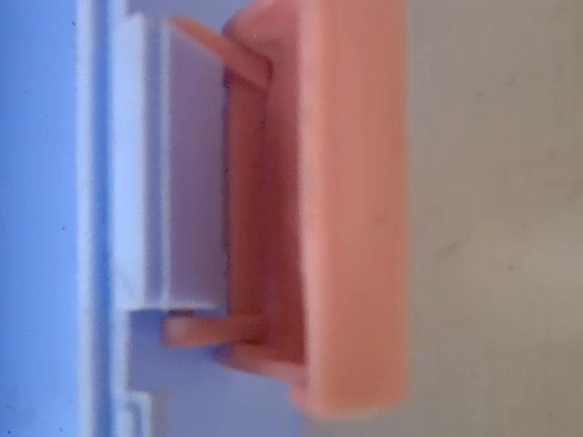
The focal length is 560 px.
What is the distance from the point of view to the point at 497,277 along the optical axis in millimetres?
117

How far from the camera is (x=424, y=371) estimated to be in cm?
11.9

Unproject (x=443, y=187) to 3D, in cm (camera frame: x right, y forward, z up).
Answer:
(2.8, 12.3, 0.5)

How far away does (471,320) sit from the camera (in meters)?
0.117

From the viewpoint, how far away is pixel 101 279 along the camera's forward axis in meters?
0.072

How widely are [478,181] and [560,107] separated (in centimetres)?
1.7

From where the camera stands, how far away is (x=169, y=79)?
76mm

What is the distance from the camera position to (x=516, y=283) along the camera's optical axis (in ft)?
0.378

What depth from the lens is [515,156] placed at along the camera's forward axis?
11.8cm

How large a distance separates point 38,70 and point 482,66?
11.8 centimetres

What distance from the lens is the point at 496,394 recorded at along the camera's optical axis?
0.114m

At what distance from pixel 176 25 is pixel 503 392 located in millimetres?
85

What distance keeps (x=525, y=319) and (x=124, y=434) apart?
7.8cm

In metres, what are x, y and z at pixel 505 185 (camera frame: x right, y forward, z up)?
(0.038, 0.118, 0.005)

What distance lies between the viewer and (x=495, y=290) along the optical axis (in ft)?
0.382

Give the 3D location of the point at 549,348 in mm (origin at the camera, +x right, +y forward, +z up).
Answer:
(45, 112, -23)
